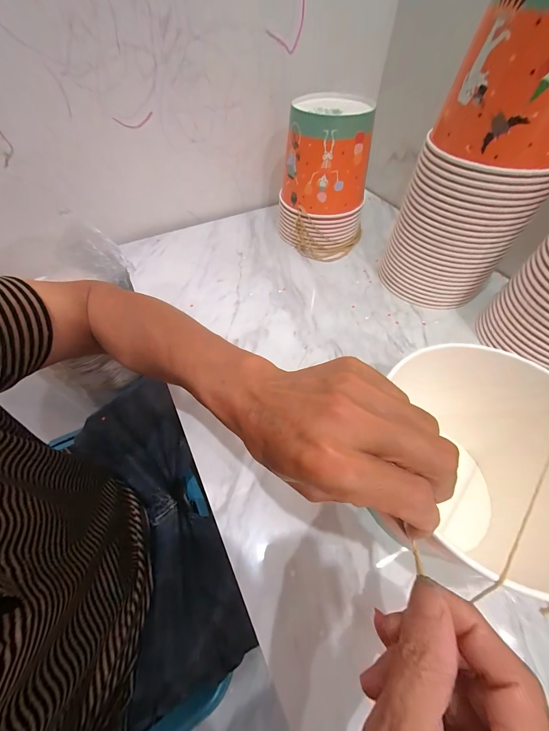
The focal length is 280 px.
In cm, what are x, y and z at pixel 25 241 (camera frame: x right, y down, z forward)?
(-43.2, -21.7, 47.6)

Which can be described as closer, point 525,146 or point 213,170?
point 525,146

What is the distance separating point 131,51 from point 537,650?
0.83 meters

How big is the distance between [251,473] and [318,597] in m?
0.12

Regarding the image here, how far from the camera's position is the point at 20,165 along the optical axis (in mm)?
432

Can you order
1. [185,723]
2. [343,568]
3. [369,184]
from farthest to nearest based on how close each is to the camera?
[369,184] → [185,723] → [343,568]

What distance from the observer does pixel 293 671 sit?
22.5cm

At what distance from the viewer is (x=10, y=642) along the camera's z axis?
0.18 meters

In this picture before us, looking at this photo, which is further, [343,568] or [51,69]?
[51,69]

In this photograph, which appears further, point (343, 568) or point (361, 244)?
point (361, 244)

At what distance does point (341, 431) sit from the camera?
0.14 meters

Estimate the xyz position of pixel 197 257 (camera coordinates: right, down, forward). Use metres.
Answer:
(-0.144, -0.206, 0.515)

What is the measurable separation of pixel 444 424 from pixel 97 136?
0.67 m

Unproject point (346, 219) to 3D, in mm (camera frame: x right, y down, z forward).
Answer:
(130, -263, 484)

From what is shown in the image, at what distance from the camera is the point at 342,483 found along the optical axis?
129 mm

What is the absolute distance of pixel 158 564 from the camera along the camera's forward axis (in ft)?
1.31

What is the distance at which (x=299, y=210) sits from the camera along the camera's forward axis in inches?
18.70

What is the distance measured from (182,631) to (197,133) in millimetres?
792

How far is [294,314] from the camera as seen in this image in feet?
1.45

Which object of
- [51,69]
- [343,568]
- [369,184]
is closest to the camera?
[343,568]

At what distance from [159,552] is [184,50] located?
2.433 ft

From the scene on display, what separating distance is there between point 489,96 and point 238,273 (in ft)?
1.21

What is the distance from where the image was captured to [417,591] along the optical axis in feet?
0.48
